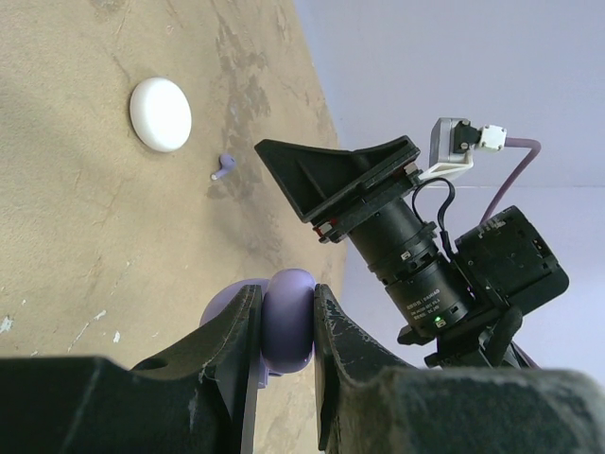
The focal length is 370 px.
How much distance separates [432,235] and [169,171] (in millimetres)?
215

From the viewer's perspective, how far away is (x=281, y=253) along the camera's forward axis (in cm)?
50.2

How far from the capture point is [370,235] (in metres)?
0.29

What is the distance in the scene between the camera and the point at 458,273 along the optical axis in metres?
0.29

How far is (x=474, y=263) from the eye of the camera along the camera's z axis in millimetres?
278

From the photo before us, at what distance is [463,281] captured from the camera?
29.2cm

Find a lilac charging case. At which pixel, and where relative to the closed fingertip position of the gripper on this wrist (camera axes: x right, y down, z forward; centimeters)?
(288, 331), offset (0.2, 1.1, -1.8)

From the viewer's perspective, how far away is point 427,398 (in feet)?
0.10

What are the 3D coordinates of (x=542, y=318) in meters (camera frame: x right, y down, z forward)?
(0.489, 0.183, 0.758)

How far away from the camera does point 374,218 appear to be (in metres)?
0.29

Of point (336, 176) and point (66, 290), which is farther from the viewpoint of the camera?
point (336, 176)

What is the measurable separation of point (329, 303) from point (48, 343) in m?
0.17

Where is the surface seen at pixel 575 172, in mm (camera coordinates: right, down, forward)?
(602, -129, 816)

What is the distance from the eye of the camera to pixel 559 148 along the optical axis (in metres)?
0.75

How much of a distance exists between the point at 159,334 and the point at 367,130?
632mm

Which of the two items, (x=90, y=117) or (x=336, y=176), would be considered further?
(x=336, y=176)

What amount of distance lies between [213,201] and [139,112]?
0.12 meters

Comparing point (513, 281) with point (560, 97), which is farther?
point (560, 97)
